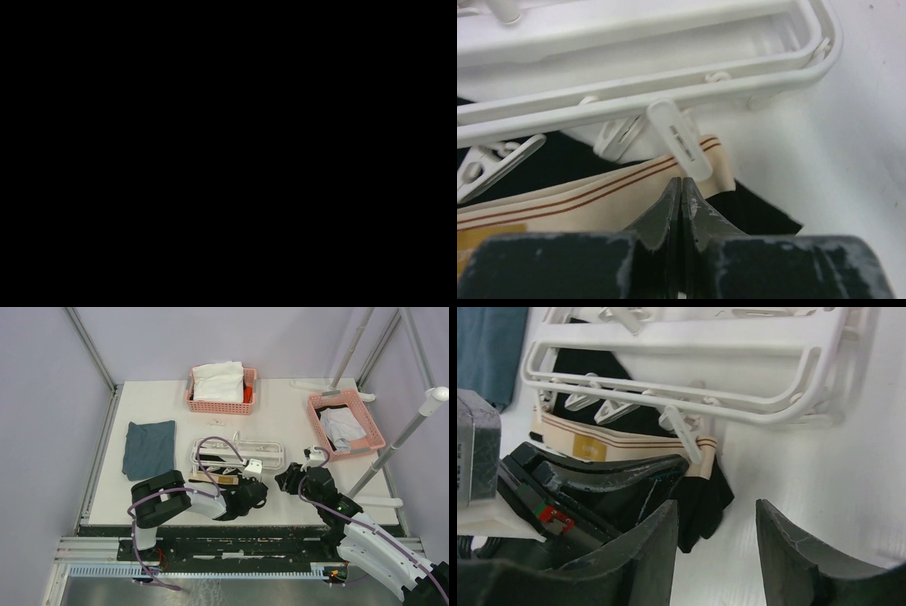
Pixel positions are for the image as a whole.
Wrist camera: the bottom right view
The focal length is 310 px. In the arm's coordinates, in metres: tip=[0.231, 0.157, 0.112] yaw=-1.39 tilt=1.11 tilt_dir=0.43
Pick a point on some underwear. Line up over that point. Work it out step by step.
Underwear: at (703, 501)
Where the gripper would land: (776, 511)
Error right in the picture: about -0.053 m
Error up in the picture: about 0.009 m
Picture right, in the arm's axes = (cos(yaw), sin(yaw)) = (cos(-1.39), sin(-1.39)) = (0.180, -0.984)
Picture up, in the arm's axes = (-sin(yaw), cos(yaw)) = (0.984, 0.180)
Move = error right * picture right + error up * picture up = -0.053 * (0.180, -0.984) + 0.009 * (0.984, 0.180) = (-0.001, 0.054) m
New position = tip + move = (0.231, 0.157) + (-0.001, 0.054) = (0.230, 0.211) m
Length of the move = sqrt((-0.001)^2 + 0.054^2) = 0.054 m
Lined up already (within 0.02 m)? 0.054 >= 0.02, so no
